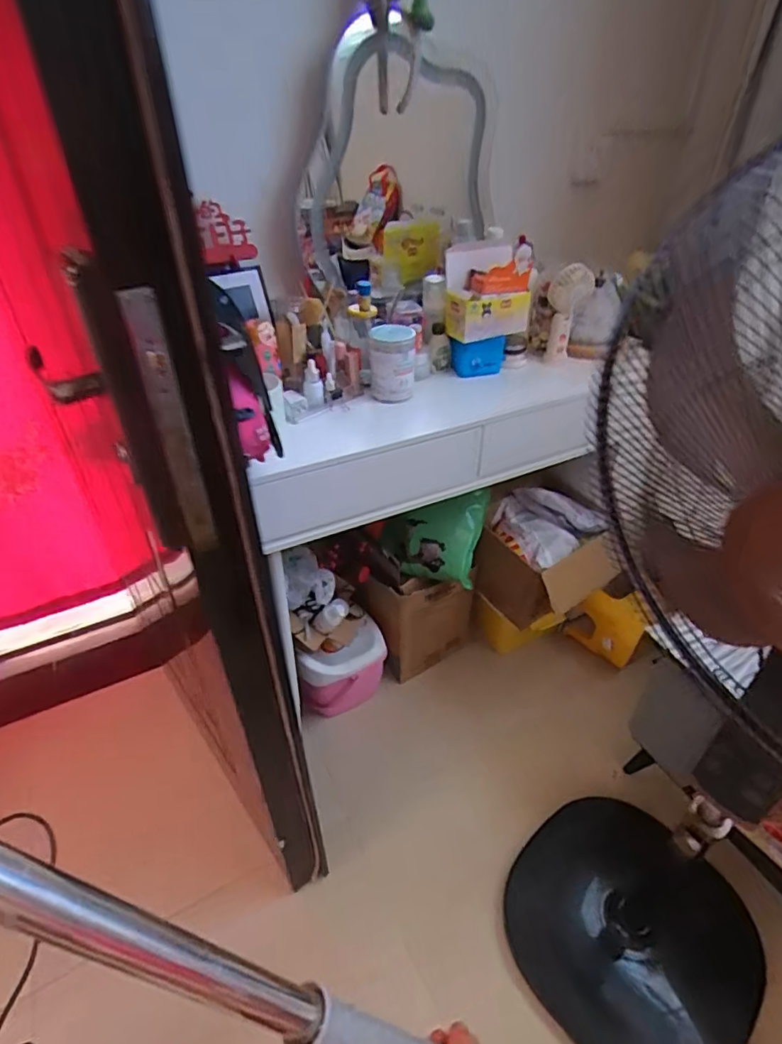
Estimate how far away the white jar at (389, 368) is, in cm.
100.2
